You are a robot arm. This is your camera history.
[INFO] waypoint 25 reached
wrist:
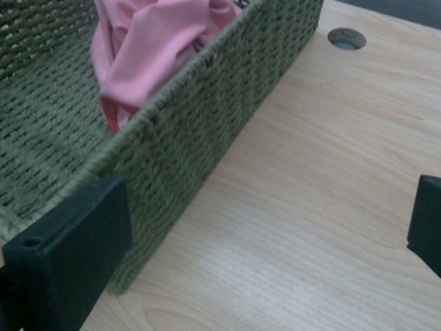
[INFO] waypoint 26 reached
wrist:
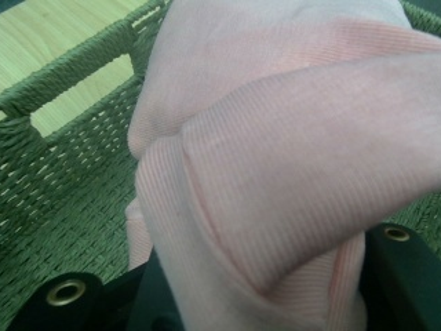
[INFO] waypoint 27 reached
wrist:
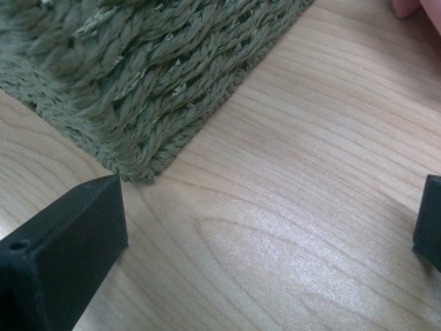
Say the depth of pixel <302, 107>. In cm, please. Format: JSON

{"value_cm": 11.8}

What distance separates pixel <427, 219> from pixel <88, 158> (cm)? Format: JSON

{"value_cm": 11.3}

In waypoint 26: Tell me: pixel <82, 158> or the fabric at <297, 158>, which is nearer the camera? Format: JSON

{"value": "fabric at <297, 158>"}

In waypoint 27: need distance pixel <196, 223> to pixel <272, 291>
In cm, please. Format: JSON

{"value_cm": 3.2}

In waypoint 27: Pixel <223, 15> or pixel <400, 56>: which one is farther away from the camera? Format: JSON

{"value": "pixel <400, 56>"}

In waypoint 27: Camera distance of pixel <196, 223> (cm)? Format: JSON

{"value_cm": 10.0}

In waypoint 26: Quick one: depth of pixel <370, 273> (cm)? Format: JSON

{"value_cm": 6.9}

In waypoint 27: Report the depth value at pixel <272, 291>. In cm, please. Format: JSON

{"value_cm": 8.9}

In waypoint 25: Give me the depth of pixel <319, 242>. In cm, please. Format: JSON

{"value_cm": 22.9}

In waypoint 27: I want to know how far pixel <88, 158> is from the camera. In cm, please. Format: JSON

{"value_cm": 11.6}

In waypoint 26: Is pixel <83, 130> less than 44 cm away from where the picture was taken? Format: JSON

{"value": true}

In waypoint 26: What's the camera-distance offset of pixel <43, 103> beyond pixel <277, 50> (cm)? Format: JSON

{"value_cm": 11.0}

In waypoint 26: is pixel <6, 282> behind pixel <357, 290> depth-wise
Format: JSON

{"value": true}

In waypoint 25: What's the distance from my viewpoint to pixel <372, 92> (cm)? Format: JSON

{"value_cm": 31.6}

